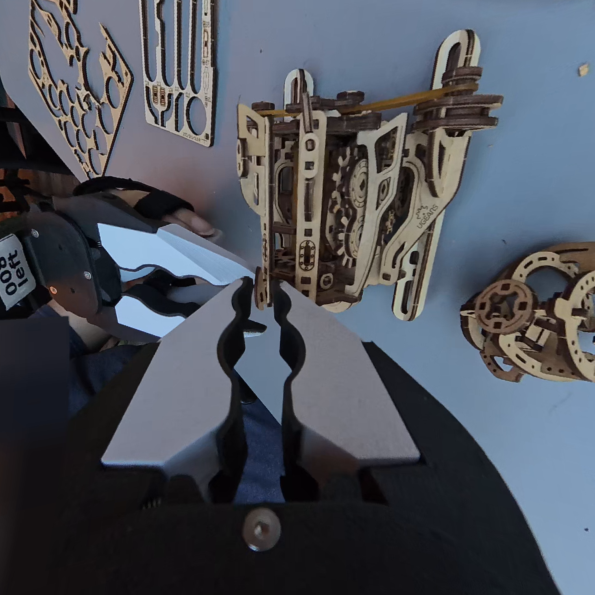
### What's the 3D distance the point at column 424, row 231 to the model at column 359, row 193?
Roughly 3.5 cm.

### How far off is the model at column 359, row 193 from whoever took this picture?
Close to 13.3 cm.

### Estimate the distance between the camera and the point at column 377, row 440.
That's 6.9 cm.

